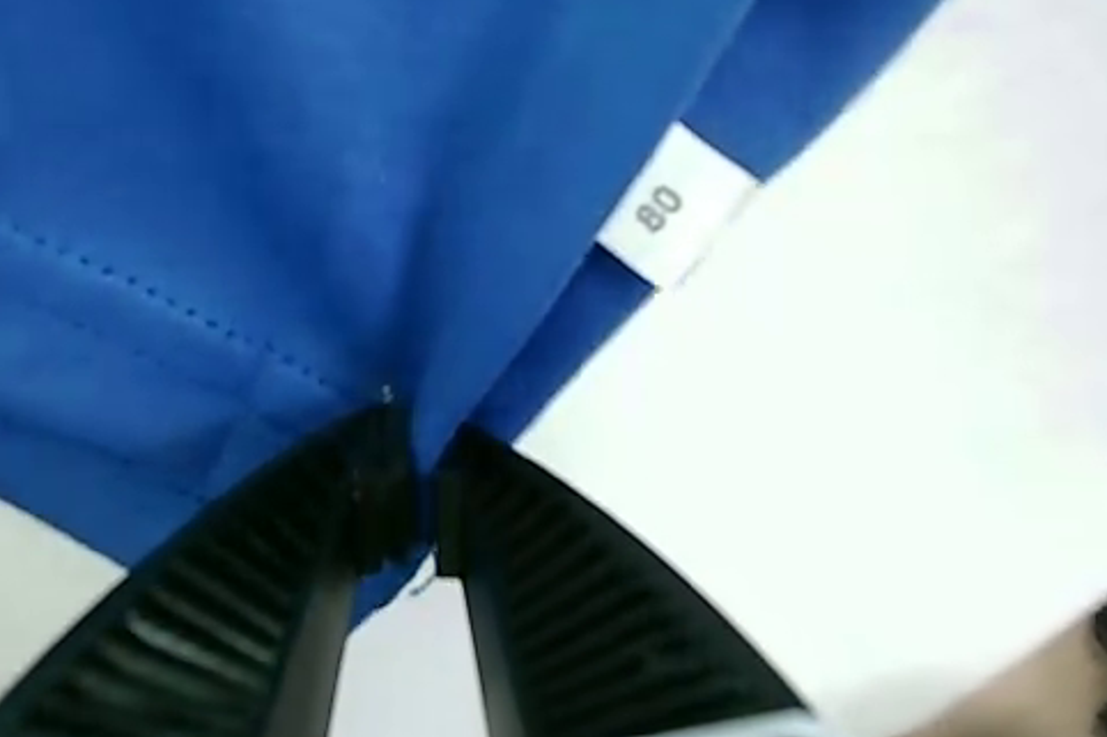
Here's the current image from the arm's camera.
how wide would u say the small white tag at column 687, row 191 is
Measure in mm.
I'd say 17 millimeters.
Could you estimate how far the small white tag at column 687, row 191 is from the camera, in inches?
4.8 inches from the camera.
